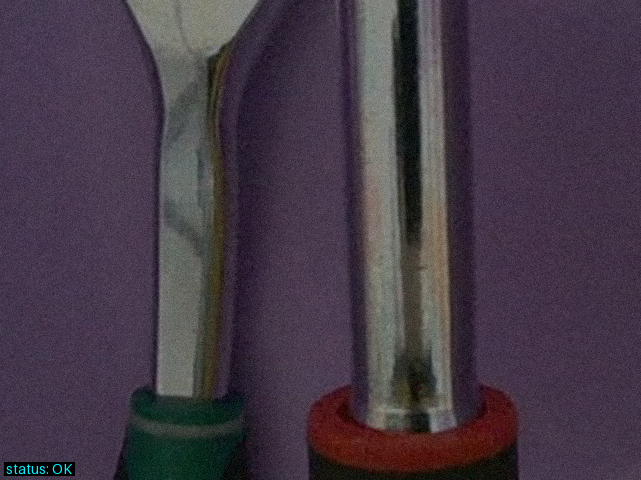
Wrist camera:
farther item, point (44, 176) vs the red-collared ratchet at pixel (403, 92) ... point (44, 176)
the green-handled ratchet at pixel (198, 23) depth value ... 4.5 inches
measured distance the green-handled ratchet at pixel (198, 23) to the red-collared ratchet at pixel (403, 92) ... 2.2 inches
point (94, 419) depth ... 5.7 inches
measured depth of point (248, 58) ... 4.7 inches
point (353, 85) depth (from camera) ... 2.7 inches
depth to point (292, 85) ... 5.0 inches
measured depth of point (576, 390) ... 5.0 inches
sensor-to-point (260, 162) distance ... 5.1 inches
